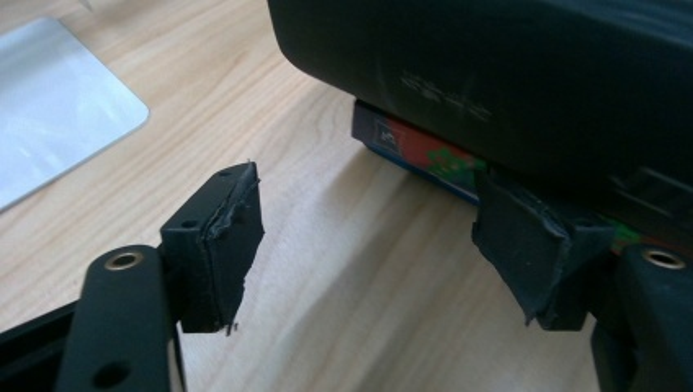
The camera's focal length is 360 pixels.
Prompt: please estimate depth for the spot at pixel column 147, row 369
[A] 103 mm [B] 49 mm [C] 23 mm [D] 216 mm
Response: [B] 49 mm

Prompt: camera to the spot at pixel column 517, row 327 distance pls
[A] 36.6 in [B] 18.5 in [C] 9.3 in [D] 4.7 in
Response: [D] 4.7 in

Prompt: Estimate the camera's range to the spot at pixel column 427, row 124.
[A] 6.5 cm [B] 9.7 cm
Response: [B] 9.7 cm

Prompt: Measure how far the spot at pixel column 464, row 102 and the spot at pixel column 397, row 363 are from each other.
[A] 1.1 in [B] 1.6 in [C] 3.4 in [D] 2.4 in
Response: [C] 3.4 in

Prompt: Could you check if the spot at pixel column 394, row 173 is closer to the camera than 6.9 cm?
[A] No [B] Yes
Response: [A] No

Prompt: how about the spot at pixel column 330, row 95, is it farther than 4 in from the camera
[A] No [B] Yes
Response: [B] Yes

